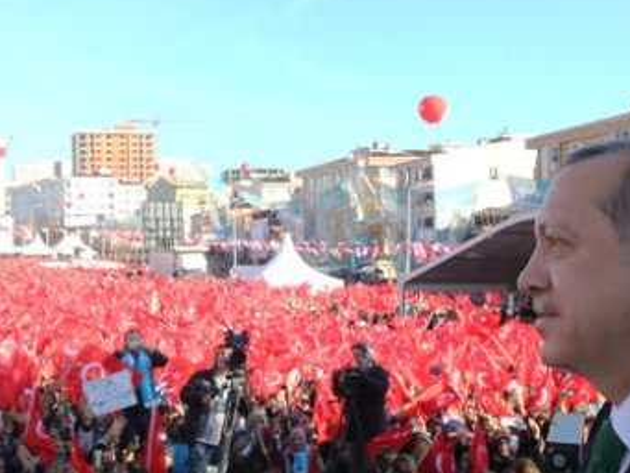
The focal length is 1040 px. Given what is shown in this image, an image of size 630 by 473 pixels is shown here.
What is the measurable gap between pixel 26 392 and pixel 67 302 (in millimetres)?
14775

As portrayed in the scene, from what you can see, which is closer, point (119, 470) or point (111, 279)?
point (119, 470)

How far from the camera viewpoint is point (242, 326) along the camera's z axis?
57.3 feet

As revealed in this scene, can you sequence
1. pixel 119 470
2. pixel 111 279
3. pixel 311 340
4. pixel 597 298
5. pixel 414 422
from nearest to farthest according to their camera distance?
pixel 597 298
pixel 119 470
pixel 414 422
pixel 311 340
pixel 111 279

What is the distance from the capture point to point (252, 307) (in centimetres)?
2227

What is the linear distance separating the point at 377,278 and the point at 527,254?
30.6 metres

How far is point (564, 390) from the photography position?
36.9ft

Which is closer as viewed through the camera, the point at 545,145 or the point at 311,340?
the point at 311,340

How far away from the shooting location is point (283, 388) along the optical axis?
11.9 metres

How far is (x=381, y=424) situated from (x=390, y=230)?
2110 inches

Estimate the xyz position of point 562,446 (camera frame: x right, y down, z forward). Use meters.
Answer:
(0.92, 0.78, 3.89)

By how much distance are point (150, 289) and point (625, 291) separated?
27.4 meters

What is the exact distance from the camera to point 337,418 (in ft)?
32.3

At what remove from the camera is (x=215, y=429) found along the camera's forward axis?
331 inches

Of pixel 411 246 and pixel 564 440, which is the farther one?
pixel 411 246

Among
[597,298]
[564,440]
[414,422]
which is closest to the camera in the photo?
[597,298]

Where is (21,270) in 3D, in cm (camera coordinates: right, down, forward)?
(-1236, 144, 4299)

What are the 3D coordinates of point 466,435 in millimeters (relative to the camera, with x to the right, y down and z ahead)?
(1264, 1662, 8738)

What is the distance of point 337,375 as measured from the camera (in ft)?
28.5

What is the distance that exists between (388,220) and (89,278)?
2836cm

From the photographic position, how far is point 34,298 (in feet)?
84.1

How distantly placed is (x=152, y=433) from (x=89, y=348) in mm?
2568

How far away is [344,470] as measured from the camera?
803 cm
